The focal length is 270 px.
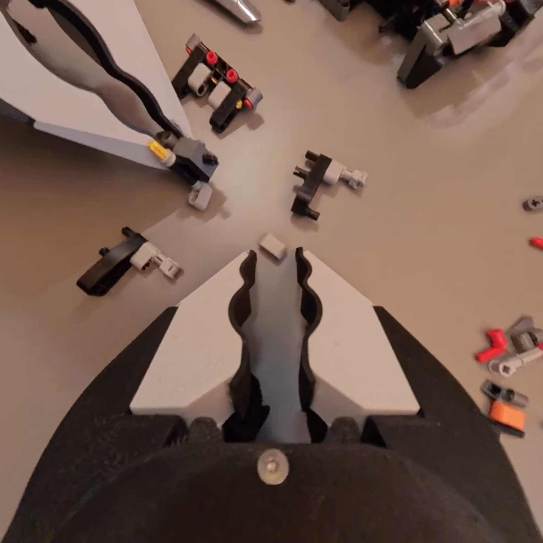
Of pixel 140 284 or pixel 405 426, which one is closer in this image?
pixel 405 426

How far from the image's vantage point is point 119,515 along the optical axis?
0.043 m

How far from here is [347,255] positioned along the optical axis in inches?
6.23

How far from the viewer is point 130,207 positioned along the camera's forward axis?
0.161m

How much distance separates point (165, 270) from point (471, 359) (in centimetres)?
17.6

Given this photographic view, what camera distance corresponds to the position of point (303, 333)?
15.0 centimetres

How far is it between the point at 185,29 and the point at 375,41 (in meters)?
0.125

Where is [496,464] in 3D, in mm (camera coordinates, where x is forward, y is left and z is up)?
(52, -44, -38)

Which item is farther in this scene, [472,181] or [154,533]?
[472,181]

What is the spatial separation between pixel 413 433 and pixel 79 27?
17.6cm

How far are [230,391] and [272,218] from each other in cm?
11.2

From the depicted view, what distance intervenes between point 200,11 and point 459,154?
0.191 m

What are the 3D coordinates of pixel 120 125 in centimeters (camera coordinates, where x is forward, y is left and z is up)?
(12.3, 6.6, 6.4)

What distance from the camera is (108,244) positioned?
15.7cm

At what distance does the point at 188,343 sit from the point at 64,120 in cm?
10.4

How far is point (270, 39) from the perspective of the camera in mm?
182

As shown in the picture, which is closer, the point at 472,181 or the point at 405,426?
the point at 405,426

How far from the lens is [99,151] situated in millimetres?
166

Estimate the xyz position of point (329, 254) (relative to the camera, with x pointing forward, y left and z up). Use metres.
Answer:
(0.158, -0.034, 0.009)

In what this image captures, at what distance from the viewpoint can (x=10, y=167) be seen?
0.163 m

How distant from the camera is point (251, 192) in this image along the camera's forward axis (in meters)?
0.164
